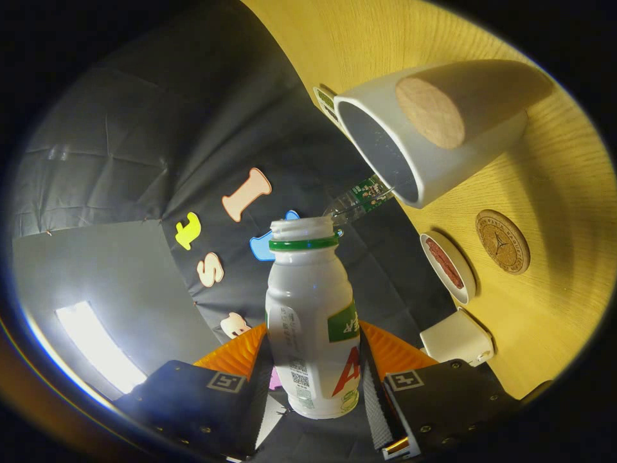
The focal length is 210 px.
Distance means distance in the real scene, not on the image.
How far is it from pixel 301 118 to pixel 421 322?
1.089 meters

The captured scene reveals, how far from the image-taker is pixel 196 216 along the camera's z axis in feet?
3.540

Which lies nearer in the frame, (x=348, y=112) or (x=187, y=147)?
(x=348, y=112)

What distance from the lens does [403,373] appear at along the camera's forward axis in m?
0.058

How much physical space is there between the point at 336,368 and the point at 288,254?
0.258 feet

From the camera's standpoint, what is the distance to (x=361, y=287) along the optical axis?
735 millimetres

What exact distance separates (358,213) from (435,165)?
30.6 cm

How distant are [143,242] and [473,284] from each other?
1.955 metres

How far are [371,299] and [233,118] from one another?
110.6 cm

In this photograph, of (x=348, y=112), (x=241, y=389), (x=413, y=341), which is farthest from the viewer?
(x=413, y=341)

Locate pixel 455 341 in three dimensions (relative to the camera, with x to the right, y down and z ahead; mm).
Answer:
(284, 244, 280)

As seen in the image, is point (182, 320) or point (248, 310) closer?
point (248, 310)

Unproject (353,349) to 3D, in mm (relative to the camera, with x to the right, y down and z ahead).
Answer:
(25, 76, 99)

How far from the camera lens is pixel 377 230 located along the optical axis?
71.1 centimetres

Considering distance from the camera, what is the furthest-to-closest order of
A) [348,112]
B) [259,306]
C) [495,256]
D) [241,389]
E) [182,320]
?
[182,320], [259,306], [495,256], [348,112], [241,389]

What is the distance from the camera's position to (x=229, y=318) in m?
1.010

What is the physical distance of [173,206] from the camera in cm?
115.1

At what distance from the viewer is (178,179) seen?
3.535 feet

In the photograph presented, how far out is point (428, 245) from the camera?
37.7 centimetres

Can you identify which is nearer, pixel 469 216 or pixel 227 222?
pixel 469 216

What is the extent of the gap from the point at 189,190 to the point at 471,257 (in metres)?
1.285

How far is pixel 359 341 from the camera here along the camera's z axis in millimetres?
105

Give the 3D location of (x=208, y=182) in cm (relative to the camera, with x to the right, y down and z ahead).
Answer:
(-53.6, -30.4, 101.4)
